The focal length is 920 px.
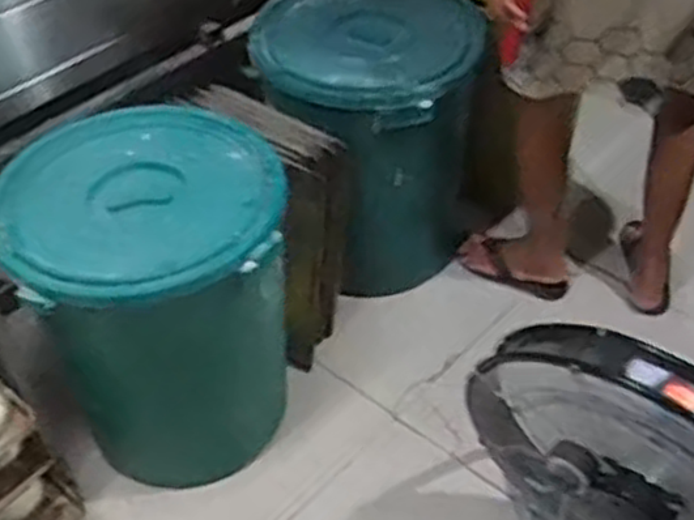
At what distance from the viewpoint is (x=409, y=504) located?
5.260ft

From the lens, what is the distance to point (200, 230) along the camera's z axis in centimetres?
136.2

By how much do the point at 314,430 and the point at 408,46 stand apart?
29.37 inches

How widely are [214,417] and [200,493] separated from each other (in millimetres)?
140

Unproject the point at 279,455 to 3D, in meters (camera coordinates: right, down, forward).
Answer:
(-0.127, 0.366, 1.728)

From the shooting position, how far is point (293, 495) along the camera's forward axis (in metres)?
1.647

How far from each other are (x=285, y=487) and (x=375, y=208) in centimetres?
56.1

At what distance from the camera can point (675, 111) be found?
5.193 ft

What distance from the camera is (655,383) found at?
1.046 meters

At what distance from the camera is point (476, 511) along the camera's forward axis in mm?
1562

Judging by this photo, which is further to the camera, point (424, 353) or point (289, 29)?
point (424, 353)

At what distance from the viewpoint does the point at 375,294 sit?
1.892m

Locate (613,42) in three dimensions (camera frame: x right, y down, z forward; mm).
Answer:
(428, -349, 1462)

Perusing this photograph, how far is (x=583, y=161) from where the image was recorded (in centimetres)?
210.8

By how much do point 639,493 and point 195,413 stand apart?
0.785 m

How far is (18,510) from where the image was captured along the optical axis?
4.849 ft

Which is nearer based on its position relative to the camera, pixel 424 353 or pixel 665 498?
pixel 665 498

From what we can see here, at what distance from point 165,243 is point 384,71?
55.7 centimetres

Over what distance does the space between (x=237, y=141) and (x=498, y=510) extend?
0.755 metres

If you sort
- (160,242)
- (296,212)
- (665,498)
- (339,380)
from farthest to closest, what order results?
(339,380)
(296,212)
(160,242)
(665,498)

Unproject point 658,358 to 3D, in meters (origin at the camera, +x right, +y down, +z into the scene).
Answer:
(0.368, 0.117, 1.075)

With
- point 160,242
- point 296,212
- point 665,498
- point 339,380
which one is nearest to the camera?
point 665,498

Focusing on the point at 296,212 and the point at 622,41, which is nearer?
the point at 622,41
